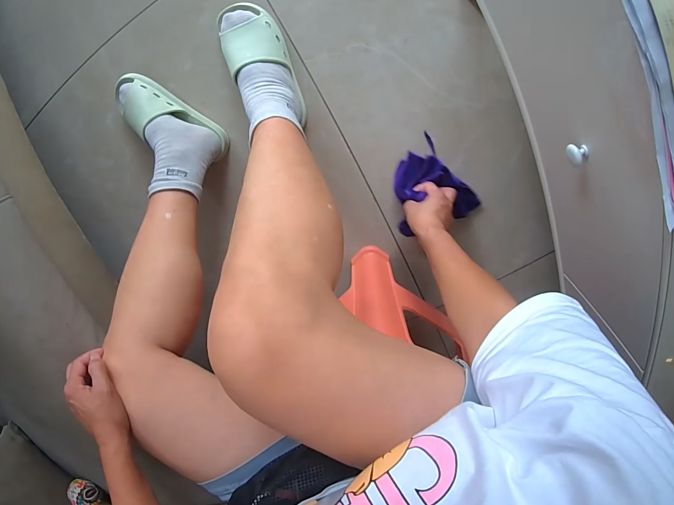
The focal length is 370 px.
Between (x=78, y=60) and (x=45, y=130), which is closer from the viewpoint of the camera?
(x=78, y=60)

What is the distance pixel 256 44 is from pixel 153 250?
330 millimetres

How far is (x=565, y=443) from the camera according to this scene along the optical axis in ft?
0.490

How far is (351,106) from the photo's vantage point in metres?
0.573

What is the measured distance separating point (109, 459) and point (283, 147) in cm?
40.2

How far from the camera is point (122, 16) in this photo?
0.470 meters

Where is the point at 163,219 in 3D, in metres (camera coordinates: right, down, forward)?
(-0.242, -0.044, 0.468)

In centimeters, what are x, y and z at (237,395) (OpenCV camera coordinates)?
(-6.9, 10.2, 23.7)

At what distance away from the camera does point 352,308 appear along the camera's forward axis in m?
0.612

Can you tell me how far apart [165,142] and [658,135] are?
60.0 cm

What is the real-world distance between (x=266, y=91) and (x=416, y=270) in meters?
0.431

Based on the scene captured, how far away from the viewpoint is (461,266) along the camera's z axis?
440 mm

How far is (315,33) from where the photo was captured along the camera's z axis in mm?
510

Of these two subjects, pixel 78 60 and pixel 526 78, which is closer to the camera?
pixel 526 78

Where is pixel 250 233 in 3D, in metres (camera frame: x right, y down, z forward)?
(-0.069, -0.014, 0.286)

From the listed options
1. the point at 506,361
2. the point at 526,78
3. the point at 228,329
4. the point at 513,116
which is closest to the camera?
the point at 228,329

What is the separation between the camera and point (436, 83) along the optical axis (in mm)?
548

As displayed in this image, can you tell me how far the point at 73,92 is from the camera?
1.752 feet

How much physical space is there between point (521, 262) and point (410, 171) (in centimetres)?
32.1

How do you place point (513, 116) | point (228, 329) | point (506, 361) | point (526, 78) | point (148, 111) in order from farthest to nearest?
point (513, 116), point (148, 111), point (526, 78), point (506, 361), point (228, 329)

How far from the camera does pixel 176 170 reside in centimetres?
49.4

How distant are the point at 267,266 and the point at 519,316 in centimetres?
24.9
